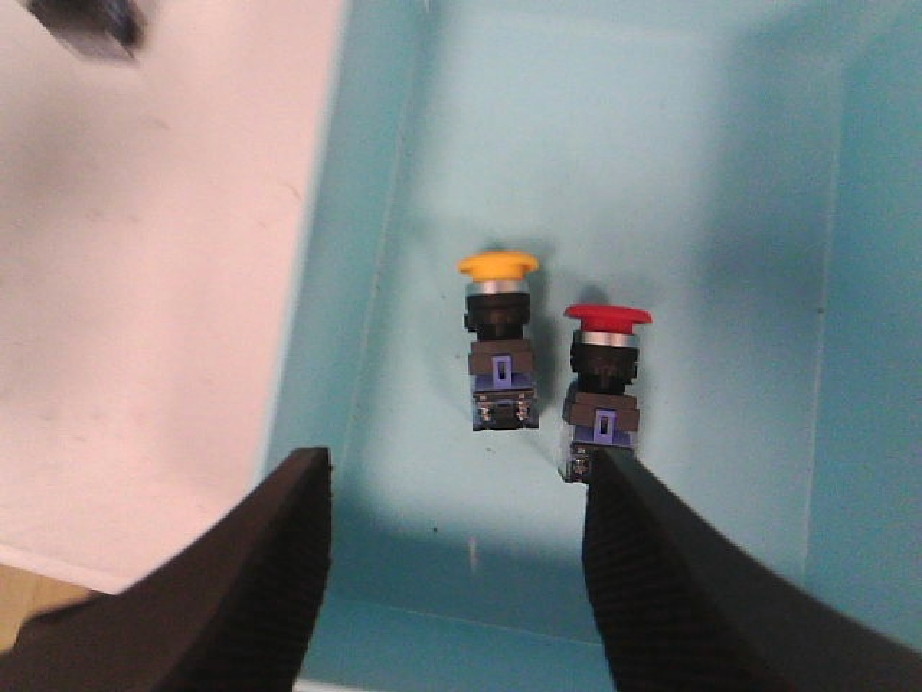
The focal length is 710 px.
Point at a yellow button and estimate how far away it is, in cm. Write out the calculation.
Pixel: (507, 265)
Edges: (458, 268), (537, 263)
Size in pixels = √((537 - 458)² + (268 - 263)²) = 79 px
Actual size ≈ 3.6 cm
Distance from the camera = focal length · actual size / size in pixels = 710 · 3.6 / 79 = 32.4 cm
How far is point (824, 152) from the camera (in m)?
0.354
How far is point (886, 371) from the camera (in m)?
0.284
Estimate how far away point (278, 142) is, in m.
0.379
